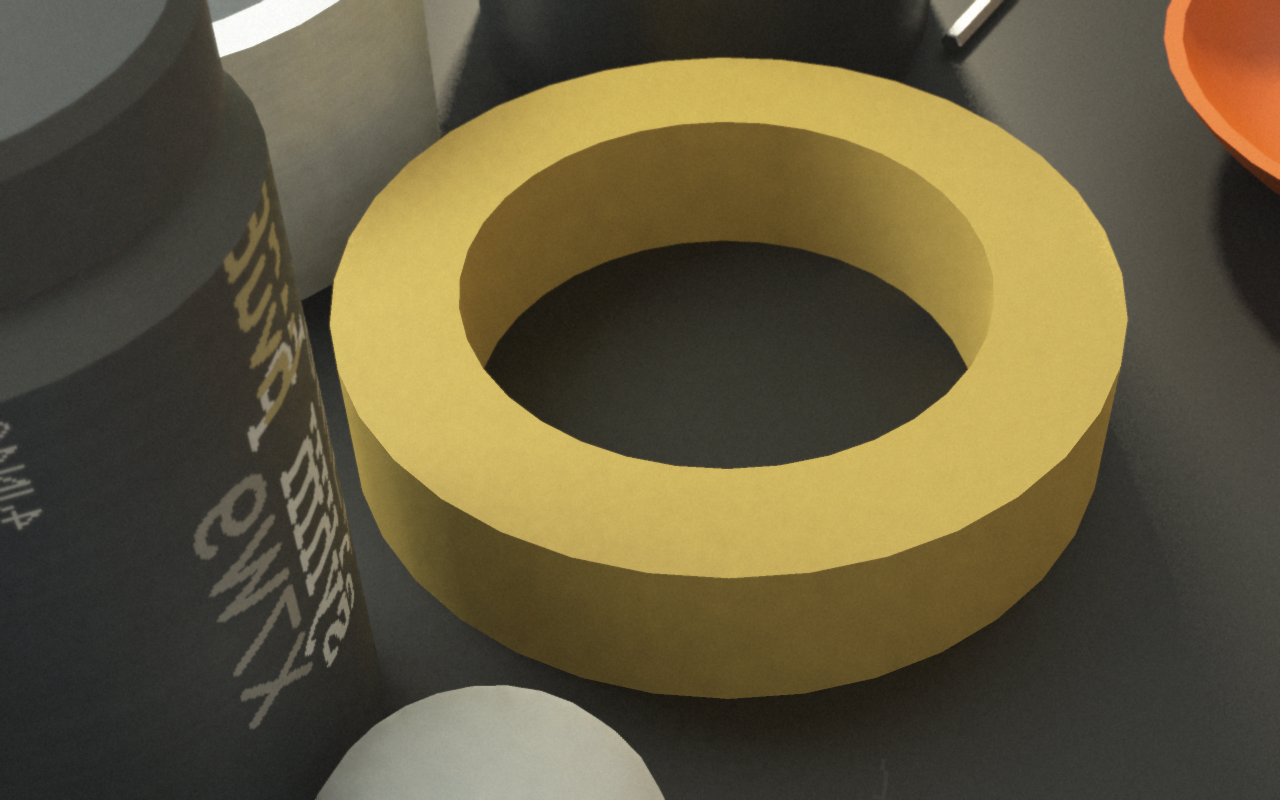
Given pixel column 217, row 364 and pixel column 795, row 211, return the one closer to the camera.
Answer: pixel column 217, row 364
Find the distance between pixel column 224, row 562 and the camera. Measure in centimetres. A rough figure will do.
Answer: 17 cm
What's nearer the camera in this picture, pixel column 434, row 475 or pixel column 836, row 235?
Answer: pixel column 434, row 475
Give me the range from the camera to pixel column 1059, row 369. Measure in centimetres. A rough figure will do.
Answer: 24 cm
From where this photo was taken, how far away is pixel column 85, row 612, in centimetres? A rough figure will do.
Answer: 16 cm
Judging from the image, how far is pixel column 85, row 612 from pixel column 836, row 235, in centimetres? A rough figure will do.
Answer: 16 cm
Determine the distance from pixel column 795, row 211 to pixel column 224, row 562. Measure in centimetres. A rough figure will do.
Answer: 14 cm
